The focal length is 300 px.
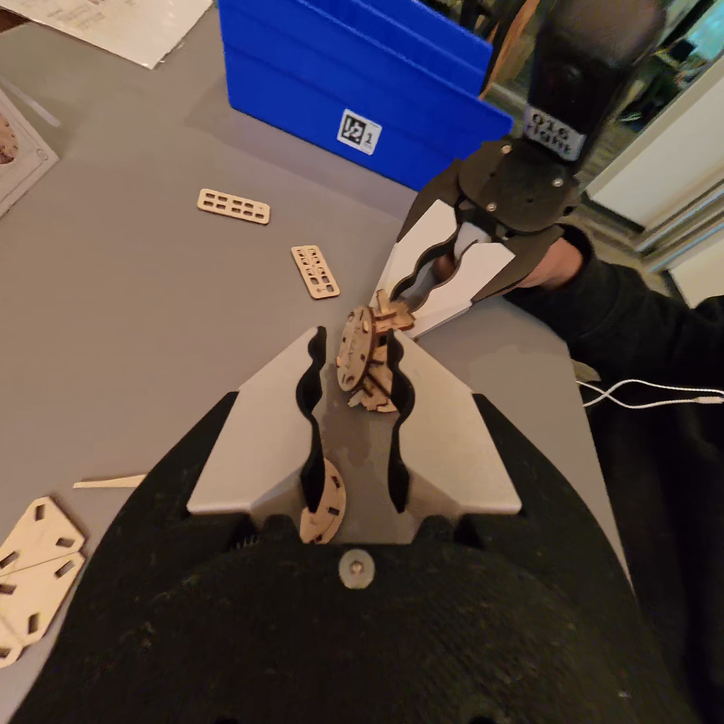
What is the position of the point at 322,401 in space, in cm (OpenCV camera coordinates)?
(-2.7, 2.6, 20.4)

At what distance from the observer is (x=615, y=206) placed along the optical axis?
8.302ft

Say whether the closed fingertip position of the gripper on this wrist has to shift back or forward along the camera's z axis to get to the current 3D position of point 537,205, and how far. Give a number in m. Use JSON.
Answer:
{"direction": "forward", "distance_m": 0.040}

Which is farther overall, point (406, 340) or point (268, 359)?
point (268, 359)

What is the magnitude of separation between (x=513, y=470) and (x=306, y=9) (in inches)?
14.13

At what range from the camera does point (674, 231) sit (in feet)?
7.857

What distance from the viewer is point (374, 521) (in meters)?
0.180

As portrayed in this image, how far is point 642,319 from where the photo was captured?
1.020 feet

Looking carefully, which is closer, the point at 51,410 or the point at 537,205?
the point at 51,410

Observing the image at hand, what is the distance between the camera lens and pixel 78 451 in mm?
148

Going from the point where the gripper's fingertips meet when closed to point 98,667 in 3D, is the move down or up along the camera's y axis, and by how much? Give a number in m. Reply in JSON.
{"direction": "down", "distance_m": 0.055}

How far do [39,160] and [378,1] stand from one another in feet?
1.365

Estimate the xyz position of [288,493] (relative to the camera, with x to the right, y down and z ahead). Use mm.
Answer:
(-16, 29, 67)

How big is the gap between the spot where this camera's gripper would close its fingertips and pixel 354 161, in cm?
28.9

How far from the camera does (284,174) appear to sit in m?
0.298

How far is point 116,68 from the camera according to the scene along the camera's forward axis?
0.283m

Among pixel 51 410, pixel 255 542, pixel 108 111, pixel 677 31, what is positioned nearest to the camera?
pixel 255 542

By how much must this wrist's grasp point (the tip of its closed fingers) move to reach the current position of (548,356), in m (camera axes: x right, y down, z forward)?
(0.190, 0.009, 0.157)

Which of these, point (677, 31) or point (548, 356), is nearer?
point (548, 356)

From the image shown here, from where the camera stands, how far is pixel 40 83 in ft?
0.799

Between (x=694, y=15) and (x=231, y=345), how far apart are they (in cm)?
533.1

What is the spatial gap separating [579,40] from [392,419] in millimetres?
204

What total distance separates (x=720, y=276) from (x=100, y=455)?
328.8 cm

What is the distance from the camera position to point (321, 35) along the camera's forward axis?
254 mm

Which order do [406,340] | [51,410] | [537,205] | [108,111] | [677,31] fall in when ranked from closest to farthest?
[406,340], [51,410], [537,205], [108,111], [677,31]

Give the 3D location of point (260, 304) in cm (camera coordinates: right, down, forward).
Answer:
(-7.4, -4.2, 22.1)

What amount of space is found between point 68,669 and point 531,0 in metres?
2.986
